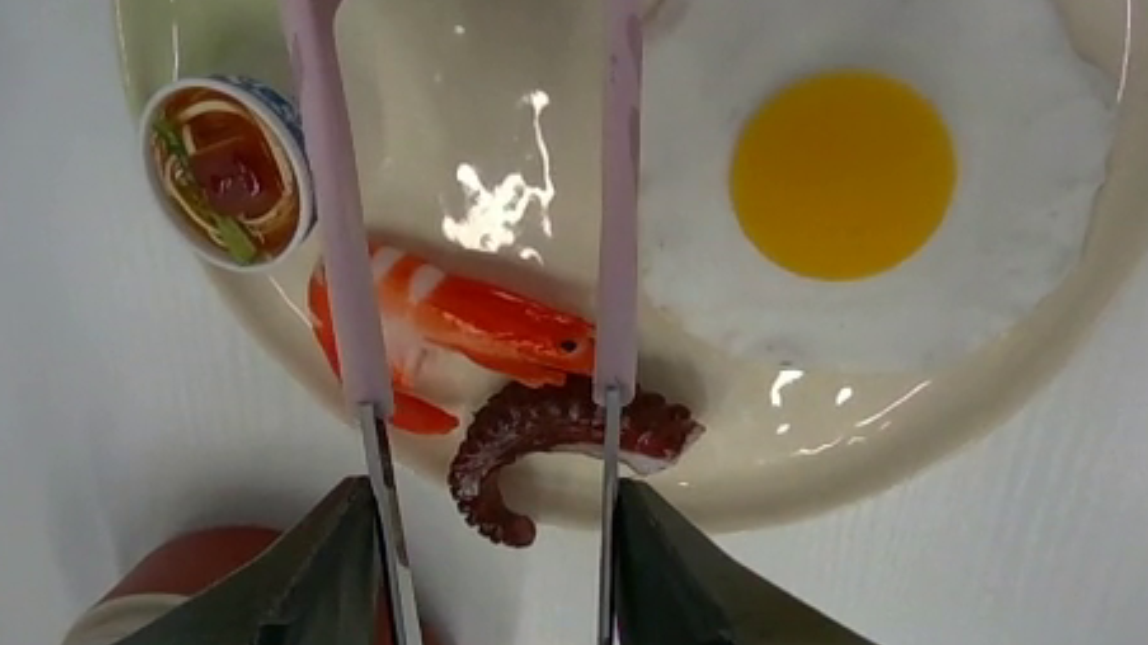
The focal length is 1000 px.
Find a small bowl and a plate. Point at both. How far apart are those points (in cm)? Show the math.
Small bowl: at (250, 242), depth ~ 21.4 cm
Plate: at (471, 31), depth ~ 19.9 cm
Gap in the image plane ~ 6.3 cm
Depth gap = 21.4 - 19.9 = 1.5 cm
Straight-line distance = sqrt(gap in the image plane**2 + depth gap**2) = sqrt(6.3**2 + 1.5**2) = 6.5 cm
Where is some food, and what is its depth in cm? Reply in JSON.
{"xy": [877, 120], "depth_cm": 17.7}
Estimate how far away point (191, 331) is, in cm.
26.6
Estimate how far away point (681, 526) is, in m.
0.12
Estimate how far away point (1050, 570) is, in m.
0.22
